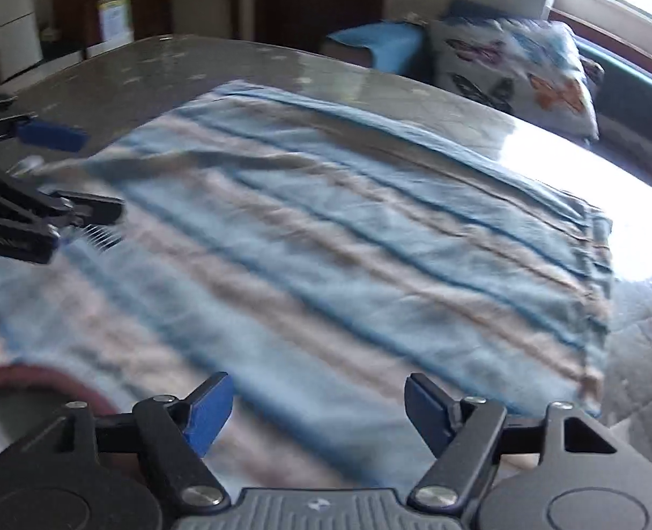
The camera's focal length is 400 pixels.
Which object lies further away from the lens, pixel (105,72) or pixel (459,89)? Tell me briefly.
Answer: Pixel (459,89), it's more distant.
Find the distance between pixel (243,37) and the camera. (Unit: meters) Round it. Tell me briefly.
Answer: Estimated at 2.2 m.
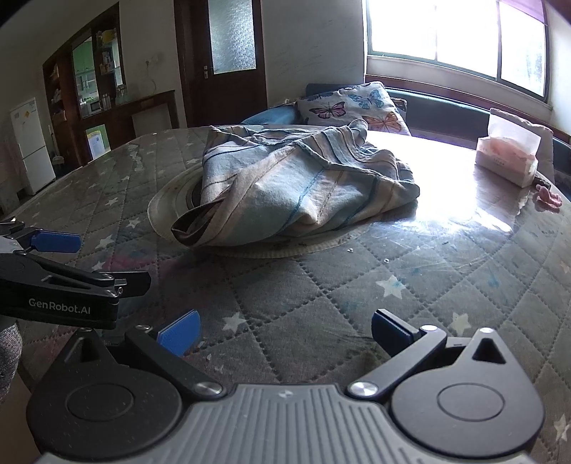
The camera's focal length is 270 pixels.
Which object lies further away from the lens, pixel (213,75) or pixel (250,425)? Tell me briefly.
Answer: Pixel (213,75), it's more distant.
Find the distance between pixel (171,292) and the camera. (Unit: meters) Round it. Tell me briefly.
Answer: Estimated at 0.2 m.
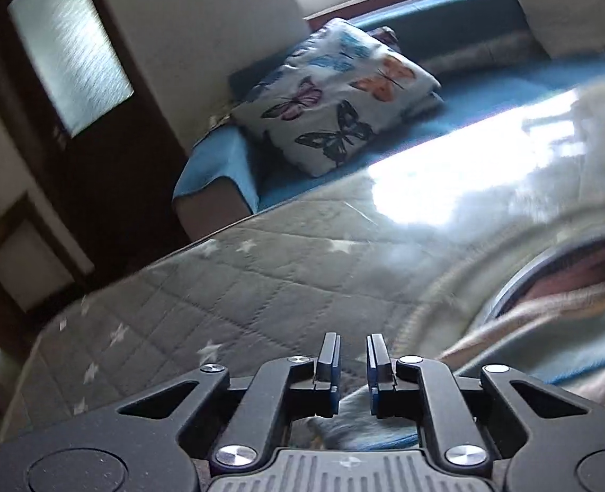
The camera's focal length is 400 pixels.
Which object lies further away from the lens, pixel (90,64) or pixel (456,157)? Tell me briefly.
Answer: Pixel (90,64), it's more distant.
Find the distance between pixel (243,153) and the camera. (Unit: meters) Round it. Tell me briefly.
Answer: Estimated at 1.3 m.
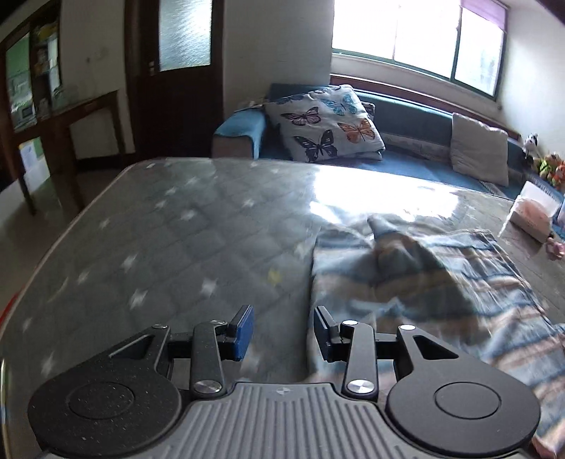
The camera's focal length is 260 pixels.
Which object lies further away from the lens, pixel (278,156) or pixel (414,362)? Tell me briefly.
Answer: Pixel (278,156), it's more distant.
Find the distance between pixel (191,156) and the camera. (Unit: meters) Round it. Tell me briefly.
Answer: Estimated at 2.1 m.
